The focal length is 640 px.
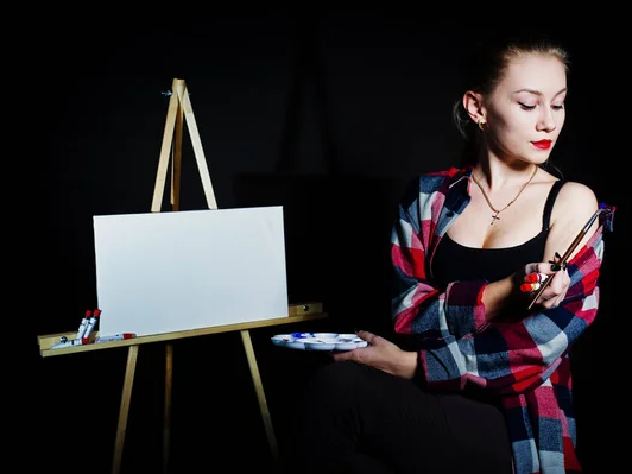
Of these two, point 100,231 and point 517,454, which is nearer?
point 517,454

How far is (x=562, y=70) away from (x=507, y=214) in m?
0.31

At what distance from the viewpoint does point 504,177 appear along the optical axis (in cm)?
143

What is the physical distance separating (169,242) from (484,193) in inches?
31.2

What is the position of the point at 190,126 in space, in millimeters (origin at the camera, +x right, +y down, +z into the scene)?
(-339, -299, 1730)

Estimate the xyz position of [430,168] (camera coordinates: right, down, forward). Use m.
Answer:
(0.40, -0.24, 2.20)

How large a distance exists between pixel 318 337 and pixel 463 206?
1.43ft

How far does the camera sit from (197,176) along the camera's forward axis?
80.5 inches

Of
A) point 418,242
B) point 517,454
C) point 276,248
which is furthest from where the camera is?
point 276,248

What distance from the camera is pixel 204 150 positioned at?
202 centimetres

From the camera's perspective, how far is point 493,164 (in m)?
1.44

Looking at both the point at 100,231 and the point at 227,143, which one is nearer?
the point at 100,231

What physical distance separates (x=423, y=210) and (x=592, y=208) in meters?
0.36

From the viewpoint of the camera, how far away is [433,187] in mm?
1492

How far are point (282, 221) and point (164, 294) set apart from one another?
0.37 metres

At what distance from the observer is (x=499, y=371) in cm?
120

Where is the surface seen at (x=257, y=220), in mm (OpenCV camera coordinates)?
(-160, -45, 1738)

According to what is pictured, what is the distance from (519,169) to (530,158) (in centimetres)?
7

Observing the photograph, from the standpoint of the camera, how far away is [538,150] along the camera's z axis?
4.38 ft

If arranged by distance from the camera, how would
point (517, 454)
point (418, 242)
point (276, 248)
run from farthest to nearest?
point (276, 248) > point (418, 242) > point (517, 454)

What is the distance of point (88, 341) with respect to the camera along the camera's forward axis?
154 cm

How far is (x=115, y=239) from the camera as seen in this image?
5.19ft

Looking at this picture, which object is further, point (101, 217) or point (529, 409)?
point (101, 217)
